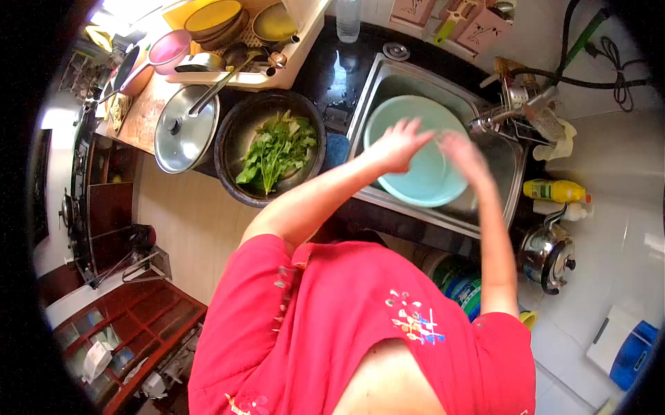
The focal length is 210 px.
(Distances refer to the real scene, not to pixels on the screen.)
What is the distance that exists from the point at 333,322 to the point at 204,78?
0.572 metres

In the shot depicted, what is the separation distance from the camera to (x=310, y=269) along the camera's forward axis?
0.893 feet

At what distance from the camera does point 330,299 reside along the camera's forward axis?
0.221m

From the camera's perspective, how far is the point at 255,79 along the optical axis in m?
0.353

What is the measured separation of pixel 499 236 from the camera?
31.6 cm

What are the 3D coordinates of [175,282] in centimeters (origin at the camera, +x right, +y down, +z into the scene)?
(-182.4, 71.2, 146.5)

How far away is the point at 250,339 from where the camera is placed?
0.469 ft

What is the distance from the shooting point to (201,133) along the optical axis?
504 mm

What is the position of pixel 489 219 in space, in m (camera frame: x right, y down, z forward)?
(0.238, 0.013, 0.329)

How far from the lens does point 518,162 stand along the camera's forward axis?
58.4 centimetres

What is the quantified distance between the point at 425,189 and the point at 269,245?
1.826 ft

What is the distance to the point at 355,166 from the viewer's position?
12.12 inches

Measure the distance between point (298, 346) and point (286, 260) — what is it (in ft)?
0.316

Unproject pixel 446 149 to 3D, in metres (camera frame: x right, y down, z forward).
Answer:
(0.186, -0.127, 0.395)

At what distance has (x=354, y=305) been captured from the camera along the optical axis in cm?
21.5

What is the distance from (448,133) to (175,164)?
2.244 feet
